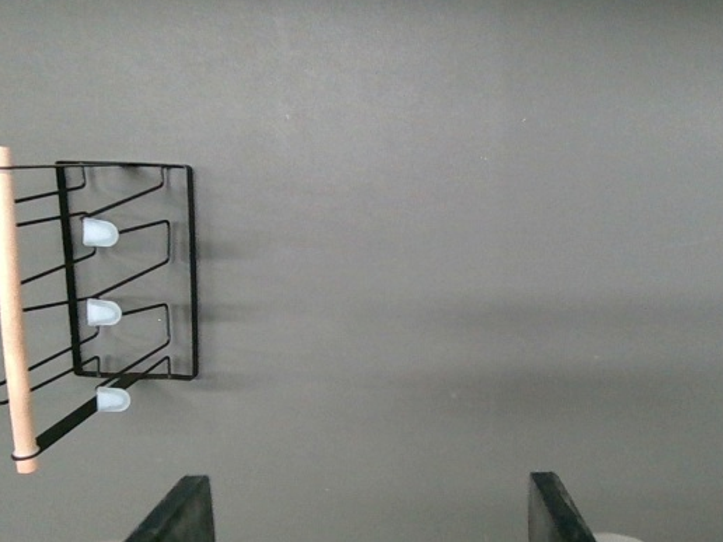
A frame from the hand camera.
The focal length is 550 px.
**What is the separation between the fingertips and the wooden rod at [11, 313] (cm)?**
37.0

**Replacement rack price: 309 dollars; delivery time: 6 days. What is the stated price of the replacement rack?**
The stated price of the replacement rack is 309 dollars.

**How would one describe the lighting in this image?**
Dim and somewhat uneven

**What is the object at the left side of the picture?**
It is a black wire rack with a light wooden rod and whitish plastic tips.

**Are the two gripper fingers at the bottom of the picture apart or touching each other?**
The two gripper fingers are apart.

